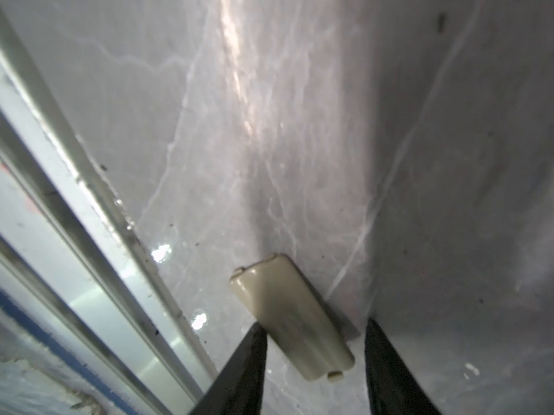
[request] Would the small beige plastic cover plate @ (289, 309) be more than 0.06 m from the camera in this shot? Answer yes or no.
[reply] yes
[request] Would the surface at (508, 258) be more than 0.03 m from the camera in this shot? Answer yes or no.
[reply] yes
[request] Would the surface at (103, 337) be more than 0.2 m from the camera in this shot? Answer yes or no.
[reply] no
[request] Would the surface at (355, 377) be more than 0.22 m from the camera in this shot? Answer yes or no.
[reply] no
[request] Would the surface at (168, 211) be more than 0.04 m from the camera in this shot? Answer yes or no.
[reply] yes
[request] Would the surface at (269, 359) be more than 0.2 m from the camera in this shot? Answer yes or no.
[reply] no
